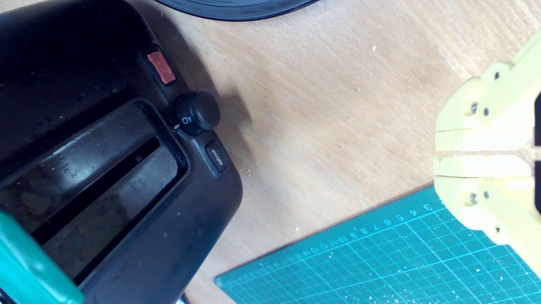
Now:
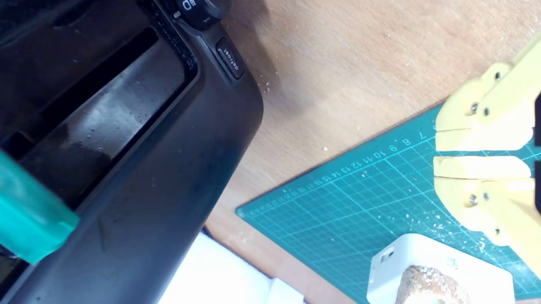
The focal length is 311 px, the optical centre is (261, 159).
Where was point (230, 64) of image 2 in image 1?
[216, 160]
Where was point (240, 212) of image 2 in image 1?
[218, 281]
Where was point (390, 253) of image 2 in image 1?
out of view
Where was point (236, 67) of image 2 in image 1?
[220, 163]
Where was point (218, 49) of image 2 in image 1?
[207, 149]
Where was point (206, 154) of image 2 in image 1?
[187, 237]
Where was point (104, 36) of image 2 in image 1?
[119, 147]
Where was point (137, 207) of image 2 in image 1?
[124, 283]
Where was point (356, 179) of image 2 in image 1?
[324, 259]
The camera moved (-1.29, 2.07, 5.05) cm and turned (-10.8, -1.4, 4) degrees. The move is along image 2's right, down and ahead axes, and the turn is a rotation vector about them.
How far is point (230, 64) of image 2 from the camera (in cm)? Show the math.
Match in image 1: (216, 160)
Lens distortion: small
Without the rotation = (216, 160) rotated by (10.8, 1.4, -4) degrees = (221, 104)
Parallax in y = 104 - 64 = 40 px
Pixels from centre = 104 - 159 = -55 px
Depth = (focal length * move down - pixels from centre * move ahead) / parallax = (311 * 2.07 - (-55) * 5.05) / 40 = (643.77 - (-277.75)) / 40 = 921.52 / 40 = 23.0 cm
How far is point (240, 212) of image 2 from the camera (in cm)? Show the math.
Match in image 1: (218, 281)
Lens distortion: small
Without the rotation = (218, 281) rotated by (10.8, 1.4, -4) degrees = (234, 219)
Parallax in y = 219 - 212 = 7 px, too small to triangulate
Depth ~ 51.4 cm
